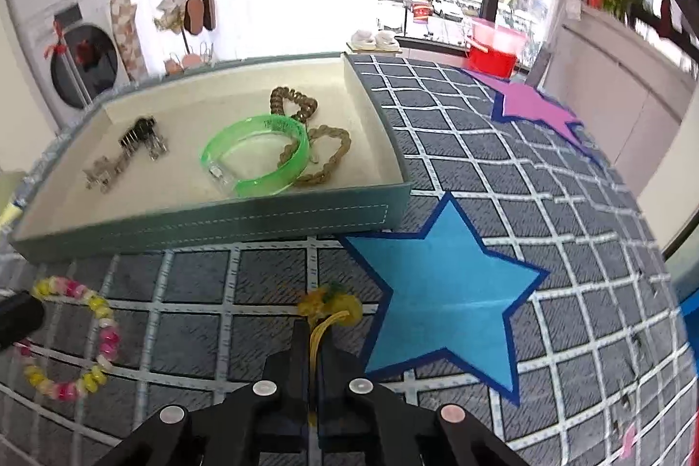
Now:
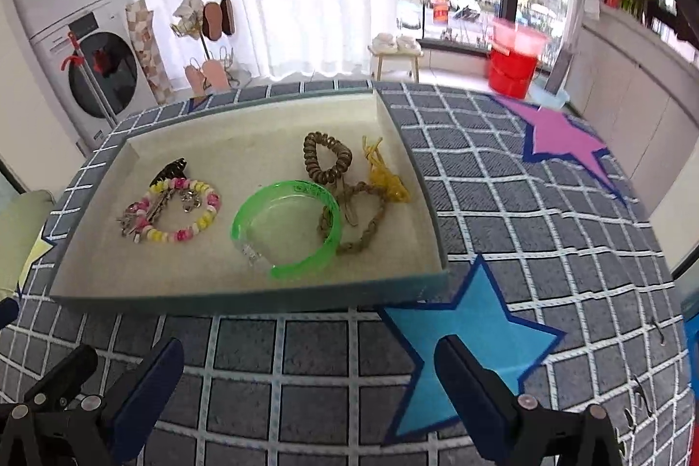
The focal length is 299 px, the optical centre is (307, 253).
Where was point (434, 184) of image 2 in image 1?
[399, 133]
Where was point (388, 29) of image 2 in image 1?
[367, 27]
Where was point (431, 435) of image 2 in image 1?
[407, 374]
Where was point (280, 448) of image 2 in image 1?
[228, 389]
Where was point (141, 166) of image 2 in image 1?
[114, 128]
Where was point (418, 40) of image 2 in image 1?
[397, 37]
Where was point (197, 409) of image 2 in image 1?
[141, 347]
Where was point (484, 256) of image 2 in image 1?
[453, 193]
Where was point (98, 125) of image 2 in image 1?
[76, 115]
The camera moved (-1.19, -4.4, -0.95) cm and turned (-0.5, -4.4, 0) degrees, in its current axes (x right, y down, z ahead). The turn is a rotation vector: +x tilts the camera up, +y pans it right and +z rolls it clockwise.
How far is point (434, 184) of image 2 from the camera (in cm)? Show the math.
Match in image 1: (399, 133)
Lens distortion: too large to triangulate
Depth by eye: about 22.4 cm
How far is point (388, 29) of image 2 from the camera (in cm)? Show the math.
Match in image 1: (367, 27)
Lens distortion: too large to triangulate
Depth by eye: about 128.3 cm
